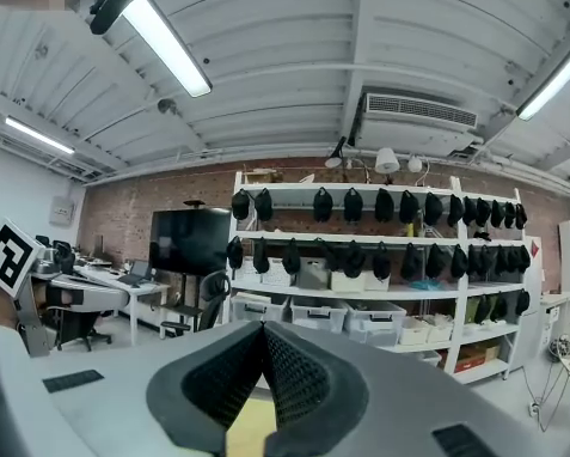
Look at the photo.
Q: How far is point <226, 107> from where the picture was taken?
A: 71.2 in
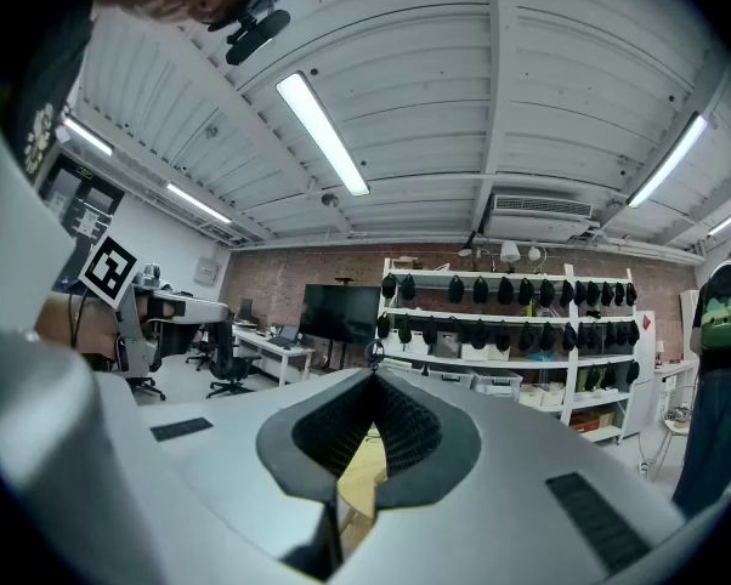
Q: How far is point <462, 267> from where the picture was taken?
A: 90.4 in
